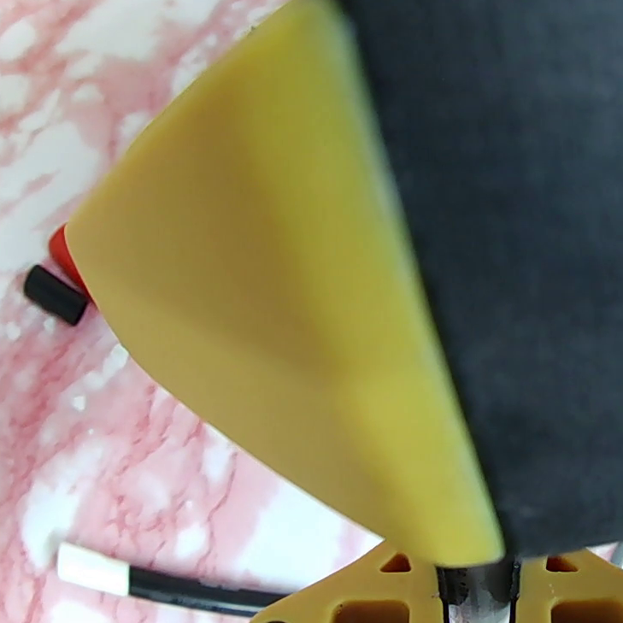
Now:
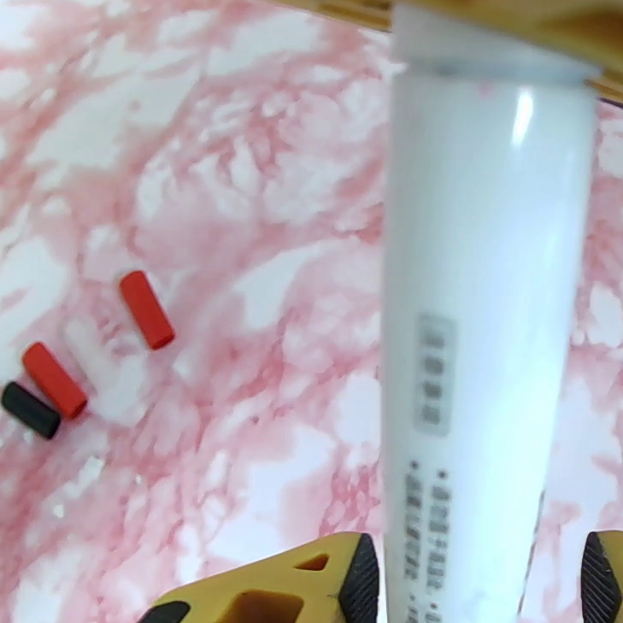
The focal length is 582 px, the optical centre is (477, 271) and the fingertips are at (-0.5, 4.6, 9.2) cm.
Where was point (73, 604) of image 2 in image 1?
[90, 506]
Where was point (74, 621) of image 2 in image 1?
[91, 525]
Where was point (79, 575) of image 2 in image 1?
[99, 473]
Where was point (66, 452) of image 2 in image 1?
[90, 340]
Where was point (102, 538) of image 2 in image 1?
[125, 432]
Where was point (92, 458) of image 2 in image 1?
[118, 346]
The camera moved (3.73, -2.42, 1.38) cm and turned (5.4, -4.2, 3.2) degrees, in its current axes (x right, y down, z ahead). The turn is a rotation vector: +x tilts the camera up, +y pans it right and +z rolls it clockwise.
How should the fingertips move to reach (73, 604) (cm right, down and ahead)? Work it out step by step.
Same point in image 1: (90, 506)
Lens distortion: too large to triangulate
Depth ≈ 16.8 cm
Right of the camera ≈ -17.8 cm
Down from the camera ≈ 14.7 cm
Offset = (right, down, depth) - fingertips = (-17.8, 14.7, 16.8) - (-0.5, 4.6, 9.2) = (-17.3, 10.1, 7.6) cm
Between the fingers? no
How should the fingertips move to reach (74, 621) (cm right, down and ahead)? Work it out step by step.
Same point in image 1: (91, 525)
Lens distortion: too large to triangulate
Depth ≈ 16.4 cm
Right of the camera ≈ -17.8 cm
Down from the camera ≈ 15.4 cm
Offset = (right, down, depth) - fingertips = (-17.8, 15.4, 16.4) - (-0.5, 4.6, 9.2) = (-17.3, 10.8, 7.2) cm
Between the fingers? no
